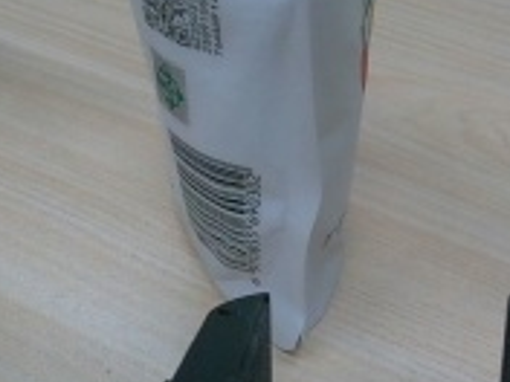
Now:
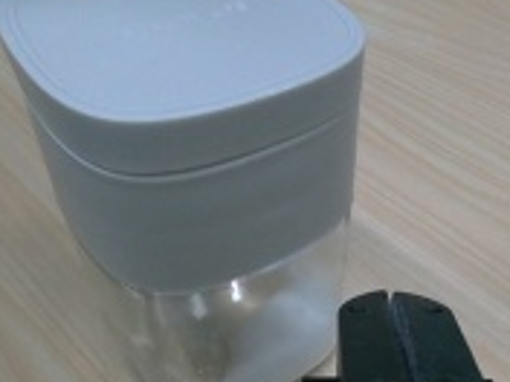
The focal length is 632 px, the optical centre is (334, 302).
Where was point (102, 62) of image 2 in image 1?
out of view
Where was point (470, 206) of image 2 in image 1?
[108, 7]
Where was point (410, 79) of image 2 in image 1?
out of view
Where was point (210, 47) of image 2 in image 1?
out of view
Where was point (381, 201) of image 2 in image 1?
[6, 13]
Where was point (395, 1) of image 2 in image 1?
out of view
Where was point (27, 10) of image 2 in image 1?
out of view
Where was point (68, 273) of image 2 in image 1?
out of view
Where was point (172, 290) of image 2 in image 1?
out of view
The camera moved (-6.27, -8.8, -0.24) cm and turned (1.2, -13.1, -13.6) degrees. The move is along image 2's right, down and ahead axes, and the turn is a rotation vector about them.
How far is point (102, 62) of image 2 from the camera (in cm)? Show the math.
In image 1: out of view, so can't triangulate
Depth by eye ≈ 12.8 cm
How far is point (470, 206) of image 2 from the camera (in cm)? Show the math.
In image 1: (108, 7)
Lens distortion: small
Without the rotation = (108, 7) rotated by (-1.2, 13.1, 13.6) degrees = (330, 8)
Parallax in y = 8 - 206 = -198 px
Pixels from centre = 8 - 302 = -294 px
Depth = (focal length × move down - pixels from centre × move ahead) / parallax = (632 × (-8.8) - (-294) × (-0.24)) / (-198) = (-5561.6 - 70.56) / (-198) = -5632.16 / (-198) = 28.4 cm
